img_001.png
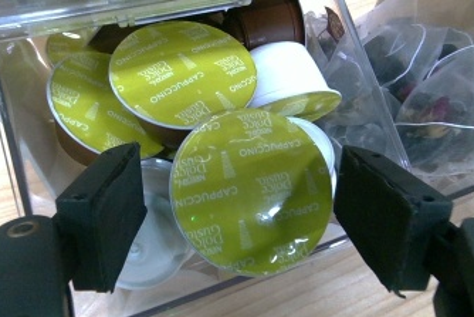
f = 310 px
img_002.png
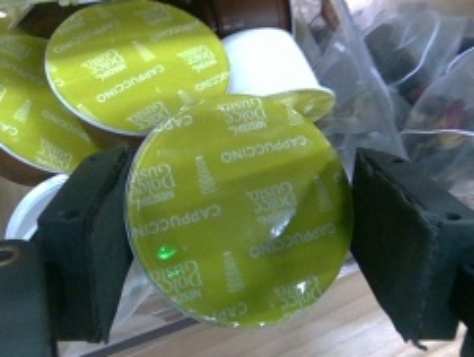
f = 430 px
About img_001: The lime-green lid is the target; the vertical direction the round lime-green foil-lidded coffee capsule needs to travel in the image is up.
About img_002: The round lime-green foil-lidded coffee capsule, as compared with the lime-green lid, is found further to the right in the image.
